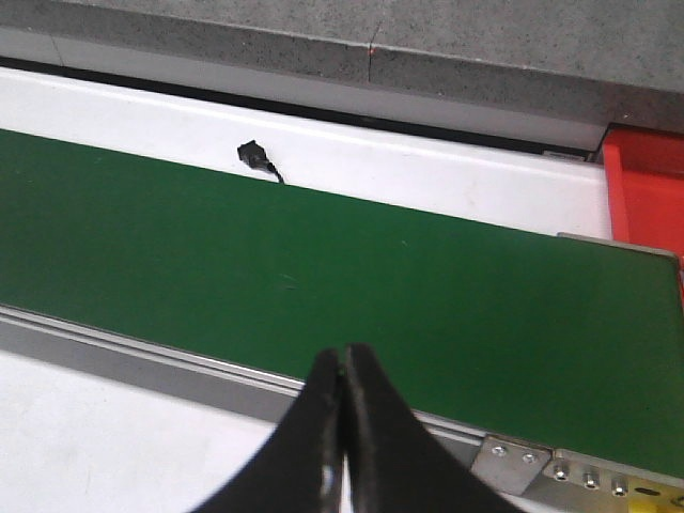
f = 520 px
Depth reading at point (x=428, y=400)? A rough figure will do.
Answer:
Roughly 0.28 meters.
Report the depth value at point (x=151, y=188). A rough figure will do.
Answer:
Roughly 0.39 meters.
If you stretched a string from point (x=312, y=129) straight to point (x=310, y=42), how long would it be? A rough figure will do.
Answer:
Roughly 0.09 meters.
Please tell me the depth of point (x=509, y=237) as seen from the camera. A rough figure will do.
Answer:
Roughly 0.36 meters.
